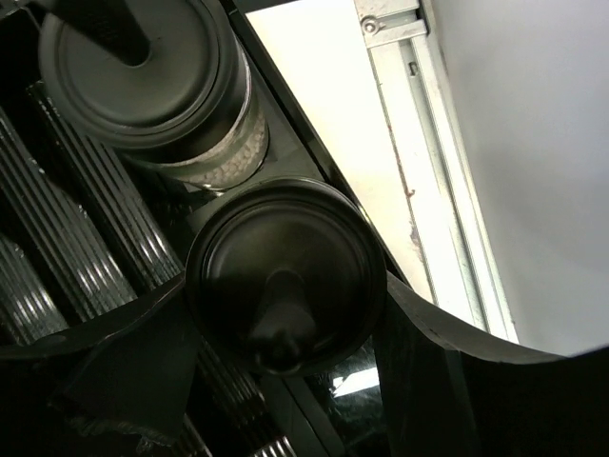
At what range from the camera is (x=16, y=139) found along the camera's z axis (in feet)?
0.667

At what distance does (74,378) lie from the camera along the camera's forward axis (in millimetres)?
63

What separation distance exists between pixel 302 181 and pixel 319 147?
0.105 metres

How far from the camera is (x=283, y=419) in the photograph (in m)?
0.220

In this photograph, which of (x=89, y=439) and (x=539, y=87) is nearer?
(x=89, y=439)

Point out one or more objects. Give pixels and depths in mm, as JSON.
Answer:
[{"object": "black-capped bottle", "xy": [285, 256], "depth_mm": 106}, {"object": "whitish bottle", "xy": [157, 90], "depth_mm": 115}]

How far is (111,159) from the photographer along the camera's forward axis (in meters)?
0.216

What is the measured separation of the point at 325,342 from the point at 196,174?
0.095m

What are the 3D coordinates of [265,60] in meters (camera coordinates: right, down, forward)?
(-0.021, -0.092, 0.197)

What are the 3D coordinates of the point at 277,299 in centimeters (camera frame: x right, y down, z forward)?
(-0.6, 1.5, 8.7)

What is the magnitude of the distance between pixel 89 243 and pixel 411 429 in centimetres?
20.0

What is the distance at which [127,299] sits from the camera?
0.216 metres

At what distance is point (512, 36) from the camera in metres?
0.194

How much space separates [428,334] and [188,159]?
0.102m

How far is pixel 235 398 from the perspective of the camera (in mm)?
220

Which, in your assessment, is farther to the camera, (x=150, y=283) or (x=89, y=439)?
(x=150, y=283)

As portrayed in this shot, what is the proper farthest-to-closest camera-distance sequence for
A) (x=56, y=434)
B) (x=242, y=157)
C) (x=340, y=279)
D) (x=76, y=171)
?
1. (x=76, y=171)
2. (x=242, y=157)
3. (x=340, y=279)
4. (x=56, y=434)

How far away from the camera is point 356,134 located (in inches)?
9.13
